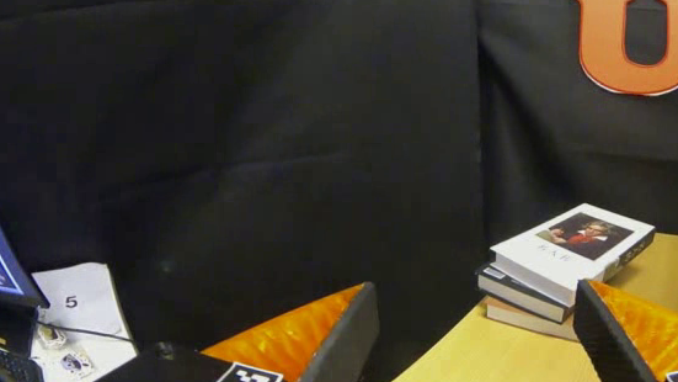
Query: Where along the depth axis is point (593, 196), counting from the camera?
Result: Close to 749 mm.
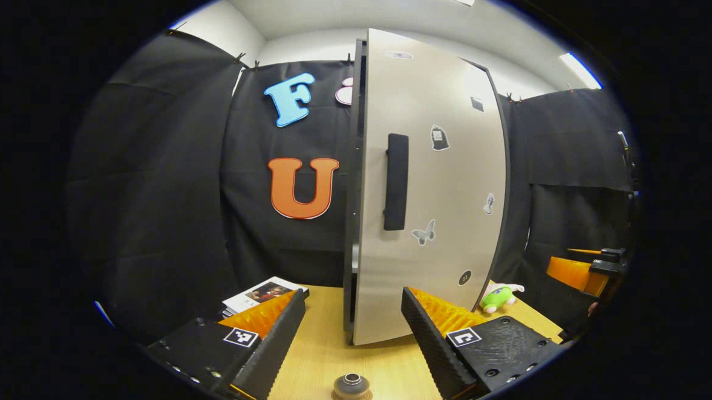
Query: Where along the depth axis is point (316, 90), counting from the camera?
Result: Close to 808 mm.
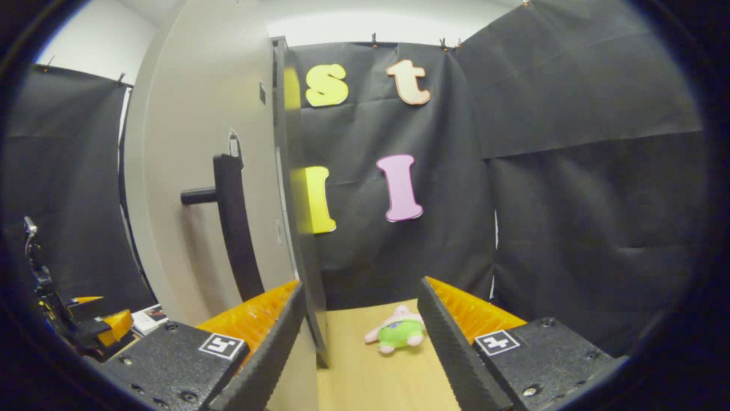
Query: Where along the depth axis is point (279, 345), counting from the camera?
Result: Close to 88 mm.
